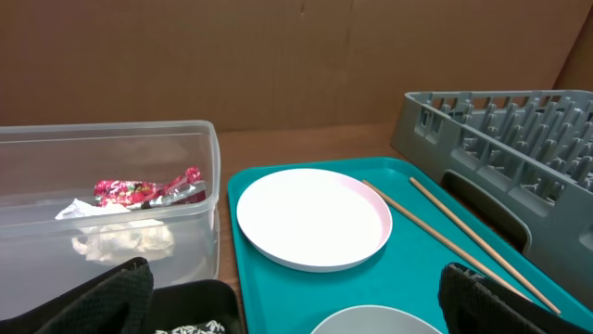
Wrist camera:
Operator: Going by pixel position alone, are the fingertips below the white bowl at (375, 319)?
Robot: No.
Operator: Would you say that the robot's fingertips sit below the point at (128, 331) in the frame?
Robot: No.
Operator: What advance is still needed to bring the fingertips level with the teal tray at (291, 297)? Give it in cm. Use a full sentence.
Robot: Looking down the gripper's axis, the fingertips are behind the teal tray at (291, 297) by 12.9 cm.
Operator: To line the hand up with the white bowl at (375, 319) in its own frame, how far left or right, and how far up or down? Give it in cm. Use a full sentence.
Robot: To line the gripper up with the white bowl at (375, 319) in its own frame, it should move 5.9 cm to the right and 12.8 cm down.
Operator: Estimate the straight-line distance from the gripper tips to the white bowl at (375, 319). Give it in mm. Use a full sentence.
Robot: The straight-line distance between the gripper tips and the white bowl at (375, 319) is 162 mm.
